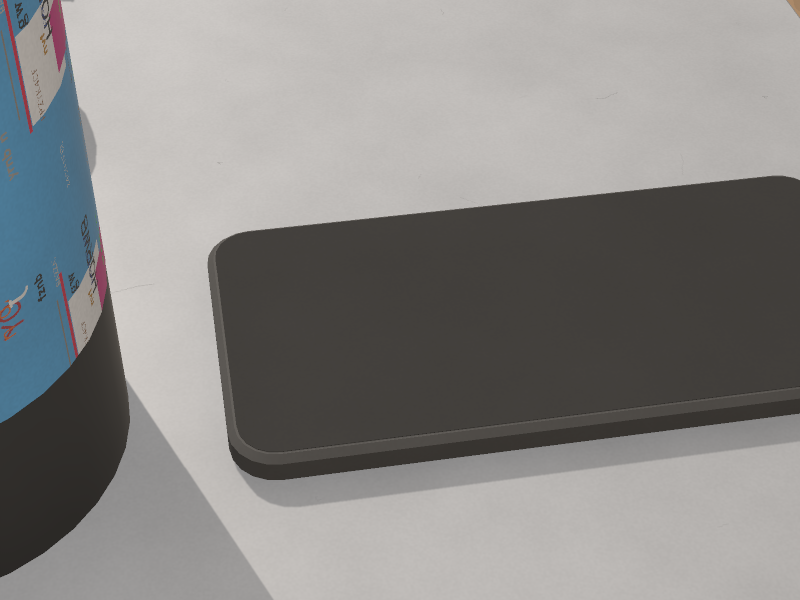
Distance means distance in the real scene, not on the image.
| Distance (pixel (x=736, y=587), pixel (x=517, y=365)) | 66 millimetres |
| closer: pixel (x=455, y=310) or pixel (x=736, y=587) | pixel (x=736, y=587) |
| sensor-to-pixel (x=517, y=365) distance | 318 millimetres |
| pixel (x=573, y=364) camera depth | 319 millimetres |
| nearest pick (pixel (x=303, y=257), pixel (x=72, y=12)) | pixel (x=303, y=257) |
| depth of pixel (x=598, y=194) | 361 millimetres |
